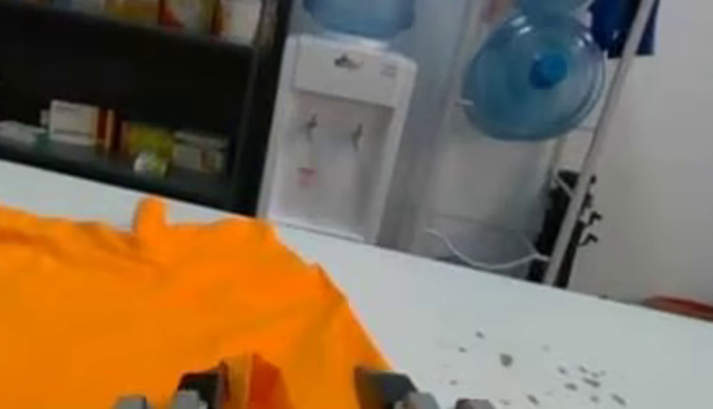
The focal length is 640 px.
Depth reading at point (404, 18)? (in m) 1.5
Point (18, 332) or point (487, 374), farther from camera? point (487, 374)
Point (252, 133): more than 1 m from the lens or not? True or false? True.
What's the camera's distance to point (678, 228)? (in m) 2.0
